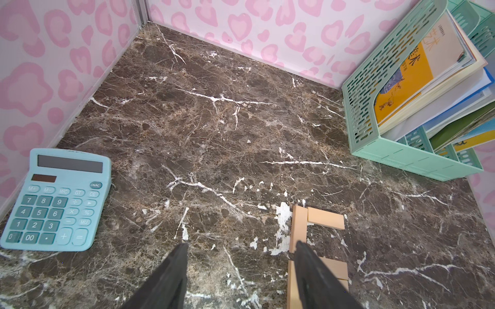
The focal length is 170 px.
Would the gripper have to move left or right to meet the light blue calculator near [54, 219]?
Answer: Going by the photo, left.
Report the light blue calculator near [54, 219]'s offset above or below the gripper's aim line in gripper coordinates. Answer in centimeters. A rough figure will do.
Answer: You'd move 12 centimeters down.
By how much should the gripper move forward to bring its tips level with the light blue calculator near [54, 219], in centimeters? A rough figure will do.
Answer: Approx. 13 centimeters.
